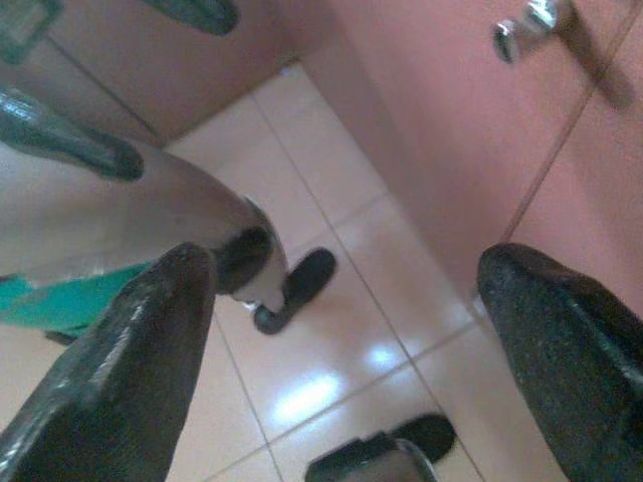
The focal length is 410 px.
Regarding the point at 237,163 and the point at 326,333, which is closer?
the point at 326,333

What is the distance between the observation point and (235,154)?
3.209 ft

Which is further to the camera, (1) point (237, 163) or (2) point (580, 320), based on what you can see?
(1) point (237, 163)

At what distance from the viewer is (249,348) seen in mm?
789

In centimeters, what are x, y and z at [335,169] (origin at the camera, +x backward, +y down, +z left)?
(-87.7, -14.4, -2.7)

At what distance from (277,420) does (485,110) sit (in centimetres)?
64.9

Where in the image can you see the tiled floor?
(332, 321)

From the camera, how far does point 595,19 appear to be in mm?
152

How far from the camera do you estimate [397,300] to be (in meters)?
0.74

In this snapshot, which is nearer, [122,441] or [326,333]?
[122,441]

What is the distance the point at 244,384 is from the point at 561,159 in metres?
0.70

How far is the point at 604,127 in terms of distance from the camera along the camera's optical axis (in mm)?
176

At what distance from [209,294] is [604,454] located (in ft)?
0.26

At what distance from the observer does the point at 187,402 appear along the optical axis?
82 mm

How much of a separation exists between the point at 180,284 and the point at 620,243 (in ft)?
0.73

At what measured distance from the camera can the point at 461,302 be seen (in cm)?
70.3

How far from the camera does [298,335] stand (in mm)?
770

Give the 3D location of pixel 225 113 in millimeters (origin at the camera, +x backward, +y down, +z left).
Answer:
(-1042, -314, 250)
